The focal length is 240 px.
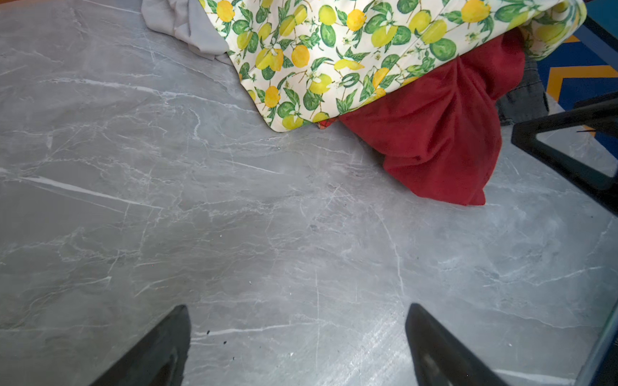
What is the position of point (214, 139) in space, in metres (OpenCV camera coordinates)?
(-0.112, -0.059, 0.276)

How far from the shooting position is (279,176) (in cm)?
27.7

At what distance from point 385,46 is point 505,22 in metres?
0.097

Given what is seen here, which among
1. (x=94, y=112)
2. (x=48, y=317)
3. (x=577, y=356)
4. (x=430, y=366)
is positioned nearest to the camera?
(x=430, y=366)

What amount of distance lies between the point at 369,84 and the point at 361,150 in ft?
0.287

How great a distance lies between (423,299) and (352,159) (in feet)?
0.543

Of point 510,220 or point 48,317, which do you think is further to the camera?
point 510,220

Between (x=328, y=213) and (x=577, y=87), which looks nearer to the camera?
(x=328, y=213)

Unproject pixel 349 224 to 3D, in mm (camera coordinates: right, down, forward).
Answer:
(46, 33, 276)

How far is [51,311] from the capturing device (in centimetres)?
19.8

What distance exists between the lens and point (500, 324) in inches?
10.80

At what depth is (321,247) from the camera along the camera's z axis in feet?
0.856

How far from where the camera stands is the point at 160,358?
7.4 cm

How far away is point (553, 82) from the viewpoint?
18.36 inches

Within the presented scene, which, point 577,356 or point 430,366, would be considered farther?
point 577,356

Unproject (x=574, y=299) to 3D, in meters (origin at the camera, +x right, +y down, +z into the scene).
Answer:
(0.317, 0.118, 0.303)

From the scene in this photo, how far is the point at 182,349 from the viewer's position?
3.46 inches

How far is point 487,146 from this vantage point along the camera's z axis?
267 mm

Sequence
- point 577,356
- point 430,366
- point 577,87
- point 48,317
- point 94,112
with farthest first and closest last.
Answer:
point 577,87, point 577,356, point 94,112, point 48,317, point 430,366

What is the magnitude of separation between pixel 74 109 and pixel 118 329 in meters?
0.226

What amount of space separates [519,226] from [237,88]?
0.404 meters

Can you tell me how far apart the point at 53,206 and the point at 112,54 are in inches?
7.39

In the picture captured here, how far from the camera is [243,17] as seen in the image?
0.296 m
